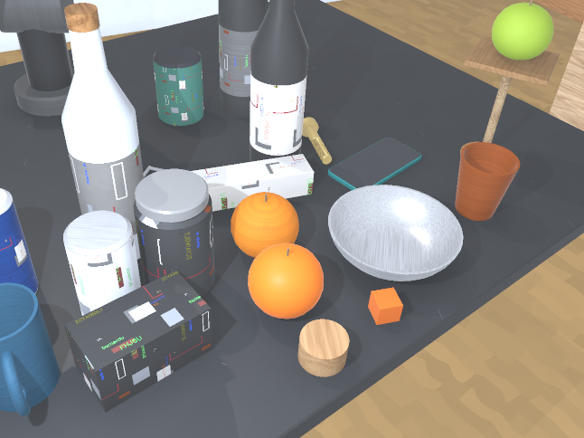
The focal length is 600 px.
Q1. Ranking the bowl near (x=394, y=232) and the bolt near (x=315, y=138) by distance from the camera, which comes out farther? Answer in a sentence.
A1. The bolt is more distant.

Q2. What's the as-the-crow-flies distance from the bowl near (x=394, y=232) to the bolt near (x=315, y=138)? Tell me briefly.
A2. Close to 21.4 centimeters.

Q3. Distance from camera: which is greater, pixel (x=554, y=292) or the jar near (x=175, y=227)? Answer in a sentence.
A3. That's pixel (x=554, y=292).

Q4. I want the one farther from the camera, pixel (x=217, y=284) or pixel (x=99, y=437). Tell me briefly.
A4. pixel (x=217, y=284)

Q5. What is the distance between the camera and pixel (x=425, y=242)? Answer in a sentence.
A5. That's 77.7 centimeters.

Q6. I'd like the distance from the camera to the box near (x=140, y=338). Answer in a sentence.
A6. It's 56.5 centimeters away.

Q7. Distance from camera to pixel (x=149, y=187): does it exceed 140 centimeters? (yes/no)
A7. No

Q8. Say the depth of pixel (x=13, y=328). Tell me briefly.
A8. 59.5 centimeters or so.

